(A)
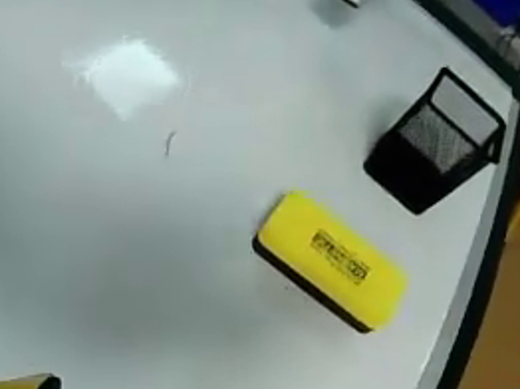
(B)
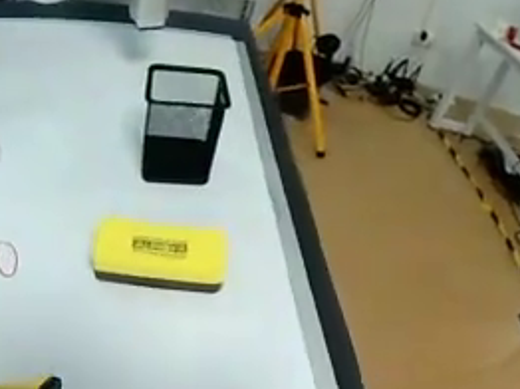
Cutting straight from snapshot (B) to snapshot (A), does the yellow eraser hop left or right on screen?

right

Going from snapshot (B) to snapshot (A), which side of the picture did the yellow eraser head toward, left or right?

right

